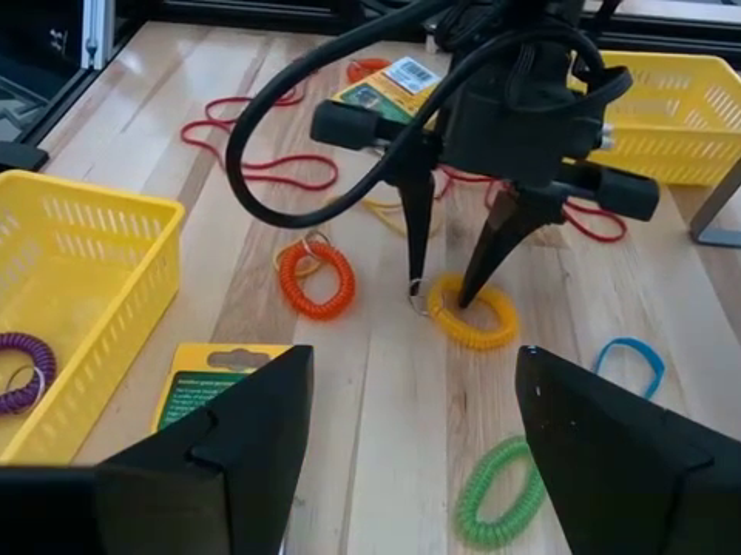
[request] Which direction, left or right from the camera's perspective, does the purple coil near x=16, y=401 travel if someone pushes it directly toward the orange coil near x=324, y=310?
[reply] Right.
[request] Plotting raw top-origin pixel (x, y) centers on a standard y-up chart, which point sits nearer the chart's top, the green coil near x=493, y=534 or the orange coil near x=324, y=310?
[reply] The green coil.
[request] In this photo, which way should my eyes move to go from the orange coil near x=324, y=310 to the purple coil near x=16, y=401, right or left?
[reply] Left.
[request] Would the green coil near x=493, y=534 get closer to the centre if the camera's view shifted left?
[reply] No.
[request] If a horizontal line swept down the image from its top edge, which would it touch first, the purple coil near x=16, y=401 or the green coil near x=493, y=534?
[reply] The purple coil.
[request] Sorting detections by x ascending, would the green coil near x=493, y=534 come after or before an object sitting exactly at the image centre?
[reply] After.
